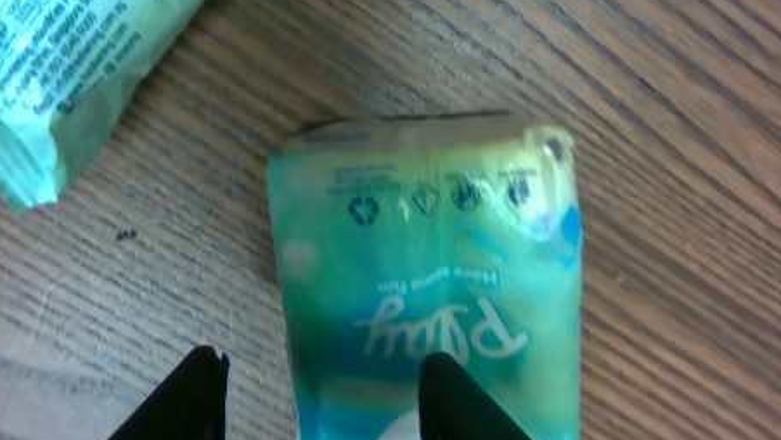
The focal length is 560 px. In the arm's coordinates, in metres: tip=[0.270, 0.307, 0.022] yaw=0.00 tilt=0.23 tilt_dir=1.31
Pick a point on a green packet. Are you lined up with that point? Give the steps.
Green packet: pixel (425, 217)
Spot straight below the gripper: (336, 380)
Gap right in the image ≈ 0.014 m
Gap up in the image ≈ 0.029 m
Image right, in the arm's axes = (cos(yaw), sin(yaw)) = (cos(0.00), sin(0.00)) = (1.000, 0.000)
Image up, in the arm's axes = (-sin(yaw), cos(yaw)) = (0.000, 1.000)
Move = gap right * image right + gap up * image up = 0.014 * (1.000, 0.000) + 0.029 * (0.000, 1.000) = (0.014, 0.029) m
Target = tip + move = (0.270, 0.307) + (0.014, 0.029) = (0.284, 0.336) m
Distance to move = sqrt(0.014^2 + 0.029^2) = 0.032 m
Lined up (within 0.02 m)? 0.032 >= 0.02, so no
